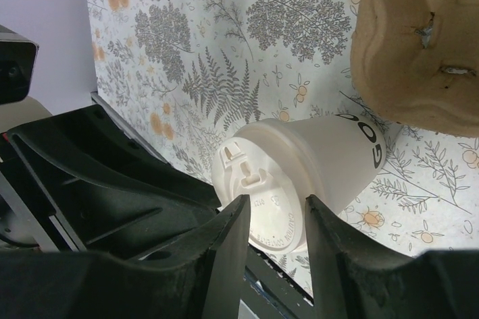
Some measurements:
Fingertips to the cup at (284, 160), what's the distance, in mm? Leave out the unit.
19
